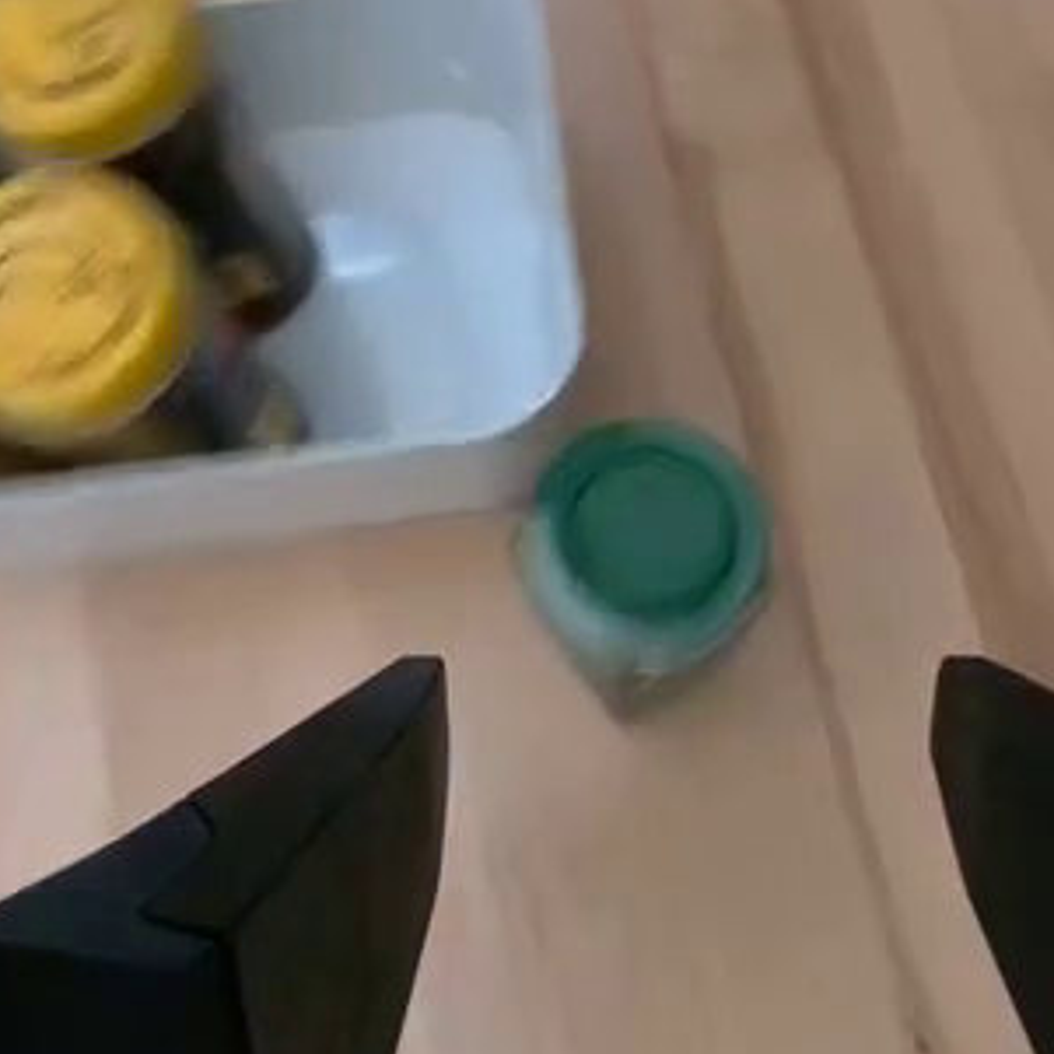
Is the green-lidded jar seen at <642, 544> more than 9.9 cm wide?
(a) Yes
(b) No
(b)
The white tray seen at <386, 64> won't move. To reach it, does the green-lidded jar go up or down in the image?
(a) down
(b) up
(b)
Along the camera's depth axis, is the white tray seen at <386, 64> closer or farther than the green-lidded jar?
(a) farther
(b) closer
(a)
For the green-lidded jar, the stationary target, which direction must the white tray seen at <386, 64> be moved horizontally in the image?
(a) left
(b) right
(b)
